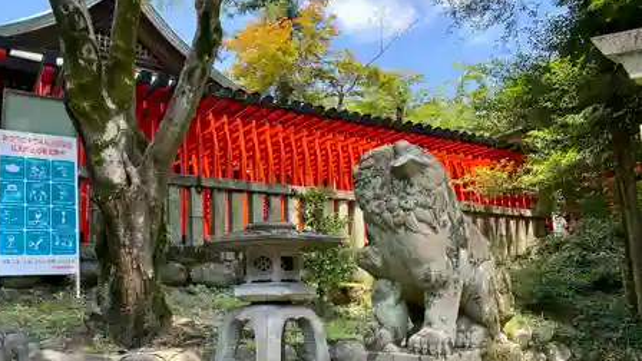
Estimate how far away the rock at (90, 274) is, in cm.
792.6
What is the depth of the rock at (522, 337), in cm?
811.7
